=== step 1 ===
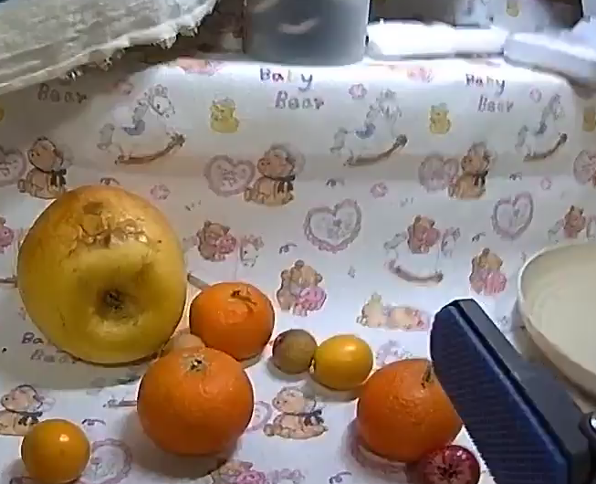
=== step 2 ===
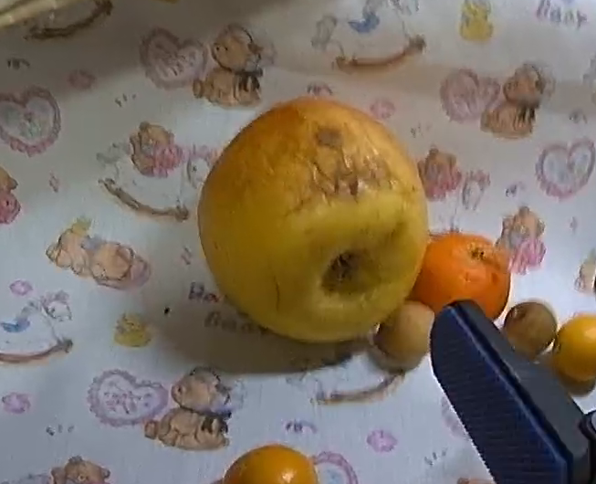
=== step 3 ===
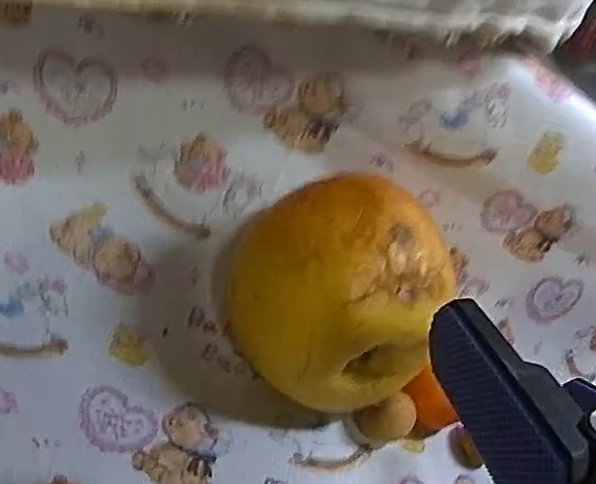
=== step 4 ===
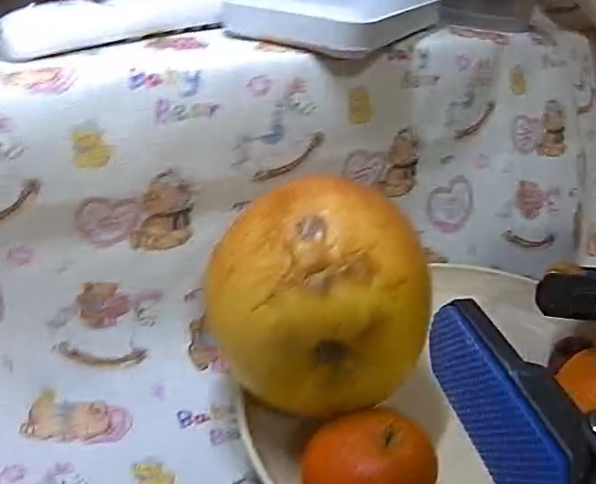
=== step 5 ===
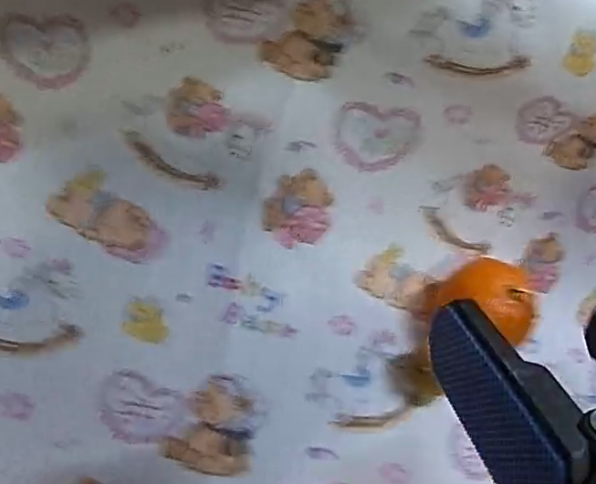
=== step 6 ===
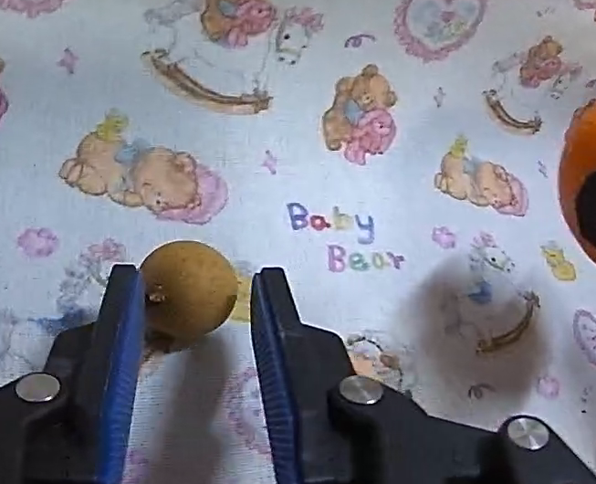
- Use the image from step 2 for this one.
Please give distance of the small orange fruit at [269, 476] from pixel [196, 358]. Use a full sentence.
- The direct distance between the small orange fruit at [269, 476] and pixel [196, 358] works out to 73 millimeters.
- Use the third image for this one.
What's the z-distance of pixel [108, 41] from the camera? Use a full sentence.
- In camera coordinates, pixel [108, 41] has a depth of 195 millimeters.
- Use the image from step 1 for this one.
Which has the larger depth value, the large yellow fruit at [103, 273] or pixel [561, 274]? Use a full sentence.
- Out of the large yellow fruit at [103, 273] and pixel [561, 274], the one further from the camera is pixel [561, 274].
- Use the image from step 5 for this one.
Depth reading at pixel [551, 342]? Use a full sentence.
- The range from the camera to pixel [551, 342] is 259 millimeters.
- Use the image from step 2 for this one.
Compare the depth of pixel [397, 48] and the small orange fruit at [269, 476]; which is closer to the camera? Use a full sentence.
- Between pixel [397, 48] and the small orange fruit at [269, 476], the one more in the foreground is the small orange fruit at [269, 476].
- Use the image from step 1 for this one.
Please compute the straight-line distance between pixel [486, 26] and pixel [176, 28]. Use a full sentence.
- The 3D distance between pixel [486, 26] and pixel [176, 28] comes to 286 millimeters.
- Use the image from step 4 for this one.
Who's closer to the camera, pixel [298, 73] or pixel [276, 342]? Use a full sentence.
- Comparing pixel [298, 73] with pixel [276, 342], the nearer to the camera is pixel [276, 342].
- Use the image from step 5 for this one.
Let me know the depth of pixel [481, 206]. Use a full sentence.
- The distance between the lens and pixel [481, 206] is 248 millimeters.
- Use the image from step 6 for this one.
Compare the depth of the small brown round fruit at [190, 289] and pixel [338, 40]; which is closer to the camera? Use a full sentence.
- Between pixel [338, 40] and the small brown round fruit at [190, 289], the nearer to the camera turns out to be the small brown round fruit at [190, 289].
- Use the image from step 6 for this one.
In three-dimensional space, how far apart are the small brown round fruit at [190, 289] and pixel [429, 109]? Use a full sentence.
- The direct distance between the small brown round fruit at [190, 289] and pixel [429, 109] works out to 122 millimeters.
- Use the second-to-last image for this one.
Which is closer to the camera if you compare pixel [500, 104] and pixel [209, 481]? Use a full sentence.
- Comparing how far pixel [500, 104] and pixel [209, 481] are from the camera, the nearer is pixel [209, 481].
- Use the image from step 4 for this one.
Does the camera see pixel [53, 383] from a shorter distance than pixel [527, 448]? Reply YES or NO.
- NO
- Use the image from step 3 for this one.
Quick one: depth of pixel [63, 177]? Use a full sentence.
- The estimated depth of pixel [63, 177] from the camera is 224 millimeters.
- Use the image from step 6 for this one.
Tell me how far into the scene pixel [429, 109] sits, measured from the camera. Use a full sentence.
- The range from the camera to pixel [429, 109] is 203 millimeters.
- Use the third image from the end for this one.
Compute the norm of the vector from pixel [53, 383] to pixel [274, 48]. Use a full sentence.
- From pixel [53, 383] to pixel [274, 48] it is 188 millimeters.
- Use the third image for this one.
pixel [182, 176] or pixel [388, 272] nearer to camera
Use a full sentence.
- Depth-wise, of pixel [182, 176] and pixel [388, 272], the nearer is pixel [388, 272].
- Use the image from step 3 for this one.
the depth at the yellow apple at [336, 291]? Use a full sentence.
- In camera coordinates, the yellow apple at [336, 291] has a depth of 181 millimeters.
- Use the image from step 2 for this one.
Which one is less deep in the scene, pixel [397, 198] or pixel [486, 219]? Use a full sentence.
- Between pixel [397, 198] and pixel [486, 219], the lens is nearest to pixel [397, 198].
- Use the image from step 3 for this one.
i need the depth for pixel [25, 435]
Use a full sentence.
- Along the camera's viewing axis, pixel [25, 435] is 163 millimeters out.
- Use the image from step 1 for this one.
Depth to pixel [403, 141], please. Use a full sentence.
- Looking through the camera, pixel [403, 141] is about 331 millimeters away.
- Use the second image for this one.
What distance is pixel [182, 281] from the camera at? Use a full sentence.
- The distance between the lens and pixel [182, 281] is 247 millimeters.
